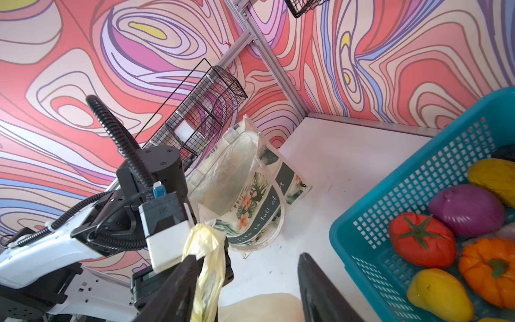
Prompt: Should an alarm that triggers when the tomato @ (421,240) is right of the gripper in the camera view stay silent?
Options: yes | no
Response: no

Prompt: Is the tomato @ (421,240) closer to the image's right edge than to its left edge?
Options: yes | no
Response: yes

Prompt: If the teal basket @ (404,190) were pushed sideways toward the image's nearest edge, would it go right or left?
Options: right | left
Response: right

